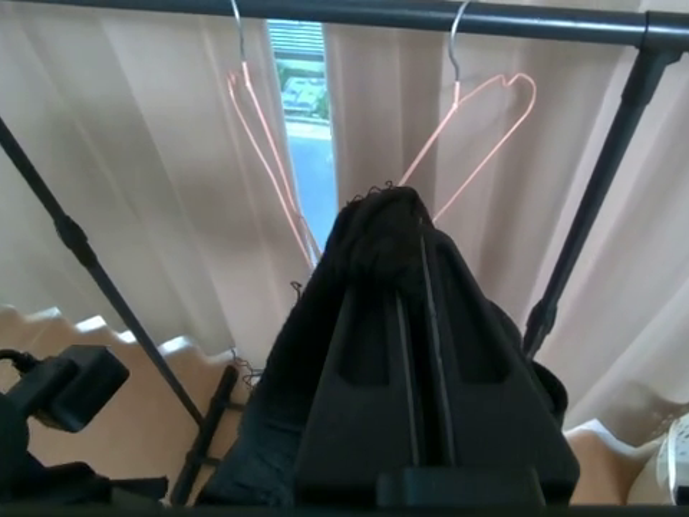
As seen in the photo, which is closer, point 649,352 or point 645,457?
point 649,352

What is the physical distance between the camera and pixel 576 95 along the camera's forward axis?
56.2cm

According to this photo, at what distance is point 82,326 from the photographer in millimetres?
1650

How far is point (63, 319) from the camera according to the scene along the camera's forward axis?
65.92 inches

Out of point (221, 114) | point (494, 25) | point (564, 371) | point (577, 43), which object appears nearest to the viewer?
point (494, 25)

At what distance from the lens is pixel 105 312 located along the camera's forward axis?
152.7 cm

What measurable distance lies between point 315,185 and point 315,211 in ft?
0.217

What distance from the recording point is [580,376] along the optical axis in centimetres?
106.0

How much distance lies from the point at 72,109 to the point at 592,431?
1.461 metres

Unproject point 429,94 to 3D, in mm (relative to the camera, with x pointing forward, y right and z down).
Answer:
(606, 112, -215)

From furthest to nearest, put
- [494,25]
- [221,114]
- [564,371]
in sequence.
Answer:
1. [564,371]
2. [221,114]
3. [494,25]

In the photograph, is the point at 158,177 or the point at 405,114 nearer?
the point at 405,114

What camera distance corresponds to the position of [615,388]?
106.5 cm

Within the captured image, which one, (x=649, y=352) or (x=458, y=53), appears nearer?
(x=458, y=53)

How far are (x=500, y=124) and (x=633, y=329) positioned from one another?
1.676 ft

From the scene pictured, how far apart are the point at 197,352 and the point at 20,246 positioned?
0.579 metres

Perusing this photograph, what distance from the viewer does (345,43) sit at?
1.949ft

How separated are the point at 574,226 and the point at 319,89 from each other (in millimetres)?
394

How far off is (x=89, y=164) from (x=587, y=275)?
39.81 inches

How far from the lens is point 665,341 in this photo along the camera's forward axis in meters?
0.892

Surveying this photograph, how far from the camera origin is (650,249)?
73.4cm

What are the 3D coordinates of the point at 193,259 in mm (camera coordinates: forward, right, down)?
(1121, -353, 1)

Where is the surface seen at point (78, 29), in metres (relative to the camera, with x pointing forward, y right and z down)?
(0.732, -0.405, -0.350)
